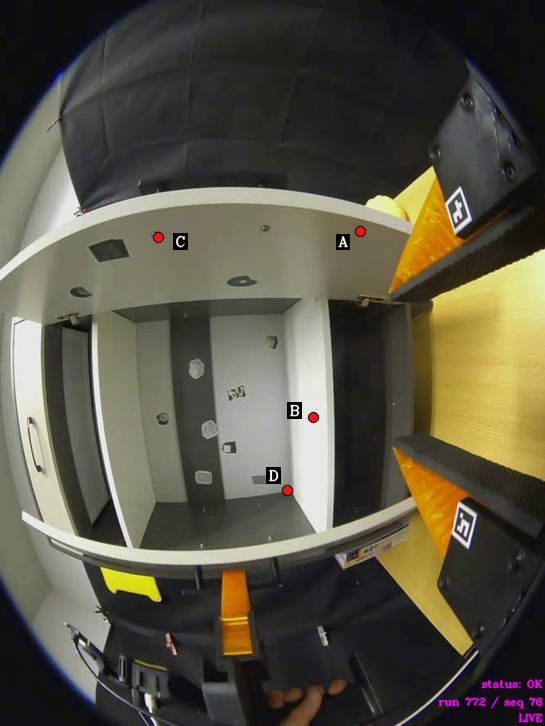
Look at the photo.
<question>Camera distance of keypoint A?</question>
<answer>0.196 metres.</answer>
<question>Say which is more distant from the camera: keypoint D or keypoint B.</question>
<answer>Keypoint D.</answer>
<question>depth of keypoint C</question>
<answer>0.181 metres.</answer>
